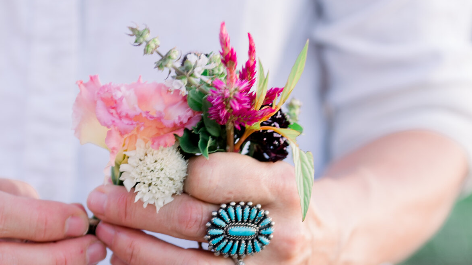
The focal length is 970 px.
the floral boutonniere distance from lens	15.1 inches.
